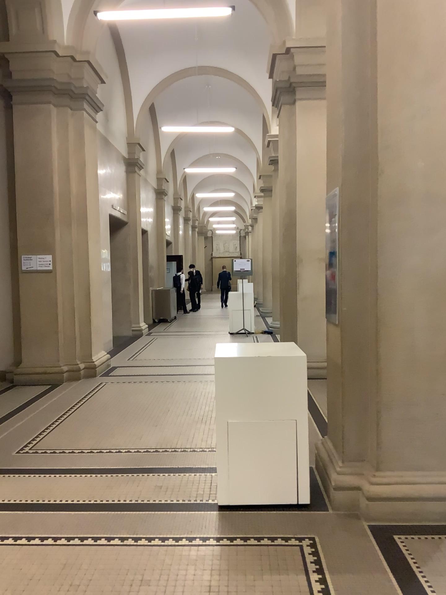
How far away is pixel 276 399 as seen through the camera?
126 inches

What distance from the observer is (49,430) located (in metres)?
4.75

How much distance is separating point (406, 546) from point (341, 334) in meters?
1.29

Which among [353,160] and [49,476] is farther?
[49,476]

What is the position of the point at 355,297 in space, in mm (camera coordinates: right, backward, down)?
(873, -3229, 43)

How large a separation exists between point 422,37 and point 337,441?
8.57ft

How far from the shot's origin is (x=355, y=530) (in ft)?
9.51

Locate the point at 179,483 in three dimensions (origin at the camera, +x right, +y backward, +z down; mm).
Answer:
(-310, -3547, 1382)

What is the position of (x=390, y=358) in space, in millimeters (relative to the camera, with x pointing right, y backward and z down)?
(1056, -3100, 420)

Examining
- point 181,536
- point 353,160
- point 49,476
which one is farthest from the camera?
point 49,476

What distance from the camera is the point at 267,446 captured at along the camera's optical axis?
3.19 m

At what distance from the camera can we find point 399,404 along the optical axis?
3.08 meters

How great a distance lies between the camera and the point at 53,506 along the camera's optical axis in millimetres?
3248

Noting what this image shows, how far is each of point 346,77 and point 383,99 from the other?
0.31 metres

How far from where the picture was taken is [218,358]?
3287 millimetres

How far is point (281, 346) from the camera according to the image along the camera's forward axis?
10.9 ft

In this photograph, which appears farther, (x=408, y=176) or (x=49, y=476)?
(x=49, y=476)

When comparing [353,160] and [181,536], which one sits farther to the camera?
[353,160]

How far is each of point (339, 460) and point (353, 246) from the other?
1413 mm

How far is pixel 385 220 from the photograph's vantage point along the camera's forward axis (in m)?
3.08

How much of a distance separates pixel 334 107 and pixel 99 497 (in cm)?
303

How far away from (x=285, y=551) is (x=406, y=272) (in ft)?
5.77

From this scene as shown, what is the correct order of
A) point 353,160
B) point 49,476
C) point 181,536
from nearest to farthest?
point 181,536
point 353,160
point 49,476
